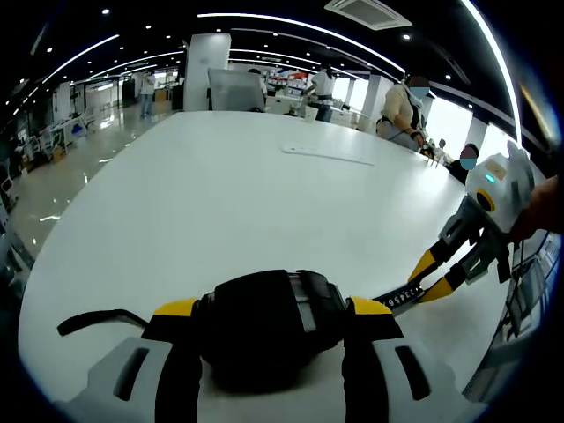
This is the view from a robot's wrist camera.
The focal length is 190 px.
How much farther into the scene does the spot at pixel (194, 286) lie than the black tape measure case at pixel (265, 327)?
3.3 in
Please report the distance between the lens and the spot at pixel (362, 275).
7.7 in
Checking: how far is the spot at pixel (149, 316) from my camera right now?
4.6 in
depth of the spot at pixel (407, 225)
11.7 in
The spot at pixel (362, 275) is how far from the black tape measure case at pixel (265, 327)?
6.6 in
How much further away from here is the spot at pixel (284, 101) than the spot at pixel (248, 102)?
60.1 in
